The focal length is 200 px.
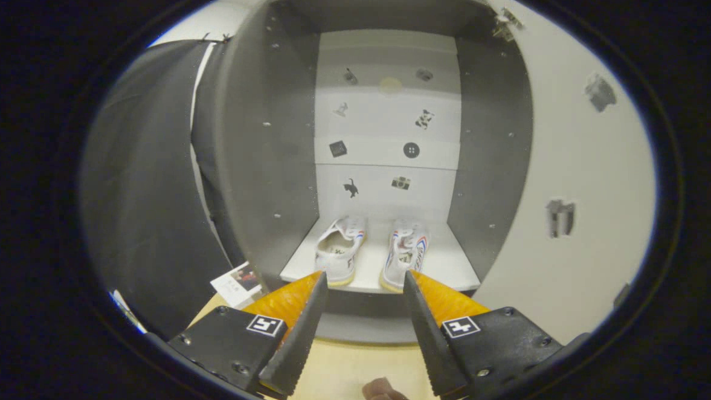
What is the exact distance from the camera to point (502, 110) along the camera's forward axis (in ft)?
0.66

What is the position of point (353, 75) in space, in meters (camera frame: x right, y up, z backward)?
(-0.010, 0.346, -0.389)

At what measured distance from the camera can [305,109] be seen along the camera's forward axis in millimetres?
377

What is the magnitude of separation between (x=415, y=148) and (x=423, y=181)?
0.09 meters

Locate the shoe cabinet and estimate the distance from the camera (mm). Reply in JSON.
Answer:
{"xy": [263, 158], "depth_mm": 259}

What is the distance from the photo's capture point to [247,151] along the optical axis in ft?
0.73

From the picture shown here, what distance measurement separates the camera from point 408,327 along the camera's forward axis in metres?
0.38

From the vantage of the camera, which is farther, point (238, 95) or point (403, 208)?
point (403, 208)

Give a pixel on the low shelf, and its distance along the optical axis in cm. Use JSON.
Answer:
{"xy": [456, 268], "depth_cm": 30.0}

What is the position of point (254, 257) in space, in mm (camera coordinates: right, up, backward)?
(-144, -92, -242)

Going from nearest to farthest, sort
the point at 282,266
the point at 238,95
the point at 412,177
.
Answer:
the point at 238,95, the point at 282,266, the point at 412,177

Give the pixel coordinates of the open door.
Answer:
(576, 188)

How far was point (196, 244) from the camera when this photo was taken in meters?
0.74

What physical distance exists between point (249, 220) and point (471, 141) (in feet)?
1.39

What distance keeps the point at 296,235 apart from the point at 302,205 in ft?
0.25

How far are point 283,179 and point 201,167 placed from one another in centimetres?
78.0

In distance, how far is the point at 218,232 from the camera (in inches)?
34.03

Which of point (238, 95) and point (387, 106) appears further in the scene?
point (387, 106)

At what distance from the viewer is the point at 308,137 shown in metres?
0.41

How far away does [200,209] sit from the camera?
0.77 meters
